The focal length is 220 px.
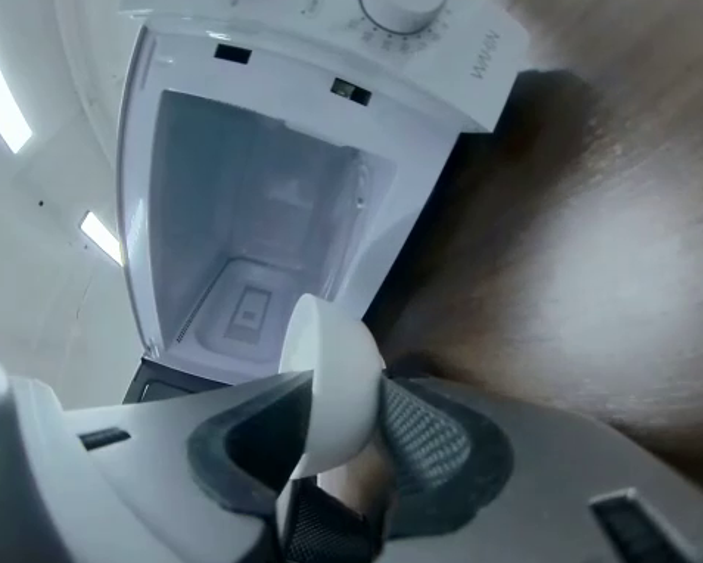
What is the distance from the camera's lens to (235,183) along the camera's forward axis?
13.05 inches

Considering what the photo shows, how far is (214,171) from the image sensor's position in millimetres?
236

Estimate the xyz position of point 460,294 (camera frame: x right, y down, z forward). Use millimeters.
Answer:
(67, 8, 129)

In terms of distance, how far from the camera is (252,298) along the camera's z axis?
1.302 ft

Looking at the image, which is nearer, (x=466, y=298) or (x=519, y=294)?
(x=519, y=294)

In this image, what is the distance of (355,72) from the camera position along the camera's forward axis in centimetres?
9.7

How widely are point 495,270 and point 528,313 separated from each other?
1.21 inches

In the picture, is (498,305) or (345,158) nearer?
(498,305)

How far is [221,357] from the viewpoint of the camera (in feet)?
0.838

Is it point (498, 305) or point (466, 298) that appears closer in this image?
point (498, 305)

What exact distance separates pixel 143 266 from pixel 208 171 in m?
0.133

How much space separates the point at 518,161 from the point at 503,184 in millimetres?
16

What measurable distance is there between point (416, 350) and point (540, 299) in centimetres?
9.3

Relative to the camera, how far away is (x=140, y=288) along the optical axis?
6.62 inches

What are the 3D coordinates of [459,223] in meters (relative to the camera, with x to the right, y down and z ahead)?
(0.074, -0.039, 0.141)

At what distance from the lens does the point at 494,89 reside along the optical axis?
8.6cm

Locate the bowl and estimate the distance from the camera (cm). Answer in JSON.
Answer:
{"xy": [330, 380], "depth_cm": 10.0}

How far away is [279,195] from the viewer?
384 millimetres
